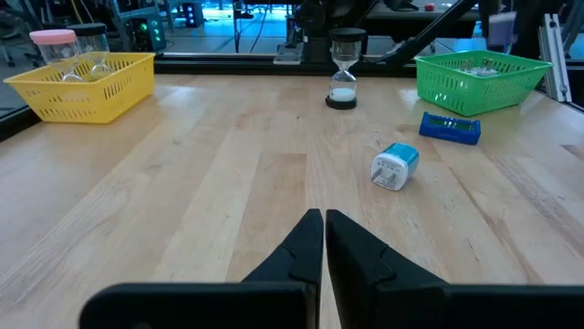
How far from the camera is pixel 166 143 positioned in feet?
1.088

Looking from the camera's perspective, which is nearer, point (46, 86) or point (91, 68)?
point (46, 86)

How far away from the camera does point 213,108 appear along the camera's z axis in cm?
41.5

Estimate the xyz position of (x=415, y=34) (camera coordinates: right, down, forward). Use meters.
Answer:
(0.338, -0.371, 0.817)

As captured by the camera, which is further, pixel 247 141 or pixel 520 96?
pixel 520 96

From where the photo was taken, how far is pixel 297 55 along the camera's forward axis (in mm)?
575

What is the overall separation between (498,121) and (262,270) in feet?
1.391

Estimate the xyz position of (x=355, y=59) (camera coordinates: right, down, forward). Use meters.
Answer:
(0.081, -0.143, 0.391)

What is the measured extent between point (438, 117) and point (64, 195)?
0.388m

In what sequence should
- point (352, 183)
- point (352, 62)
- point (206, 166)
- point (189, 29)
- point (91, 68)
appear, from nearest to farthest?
point (352, 183), point (206, 166), point (352, 62), point (91, 68), point (189, 29)

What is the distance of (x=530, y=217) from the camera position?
228 millimetres

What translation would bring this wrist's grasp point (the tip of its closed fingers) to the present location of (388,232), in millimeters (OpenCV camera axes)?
(59, 28, 106)

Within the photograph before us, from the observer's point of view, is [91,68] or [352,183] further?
[91,68]

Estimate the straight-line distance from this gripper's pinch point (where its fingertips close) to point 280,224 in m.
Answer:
0.118

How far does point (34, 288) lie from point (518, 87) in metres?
0.537

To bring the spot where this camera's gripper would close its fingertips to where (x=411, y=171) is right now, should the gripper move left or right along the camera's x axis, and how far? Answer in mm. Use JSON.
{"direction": "right", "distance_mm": 93}

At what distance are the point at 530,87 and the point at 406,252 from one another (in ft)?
1.203

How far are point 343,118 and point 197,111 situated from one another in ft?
0.651

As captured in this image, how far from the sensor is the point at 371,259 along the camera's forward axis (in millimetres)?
68

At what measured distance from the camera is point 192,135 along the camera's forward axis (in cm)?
34.7

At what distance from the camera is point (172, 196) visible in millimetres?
251

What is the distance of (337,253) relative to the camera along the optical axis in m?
0.086

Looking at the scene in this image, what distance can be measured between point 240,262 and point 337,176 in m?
0.124

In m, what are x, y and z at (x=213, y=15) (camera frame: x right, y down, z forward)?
(-1.308, -2.466, 4.782)

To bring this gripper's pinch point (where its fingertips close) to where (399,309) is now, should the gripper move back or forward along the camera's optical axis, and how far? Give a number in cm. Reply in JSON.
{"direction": "back", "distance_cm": 6.1}

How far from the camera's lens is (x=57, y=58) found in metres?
0.366

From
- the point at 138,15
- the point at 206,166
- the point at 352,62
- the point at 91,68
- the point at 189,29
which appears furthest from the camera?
the point at 189,29
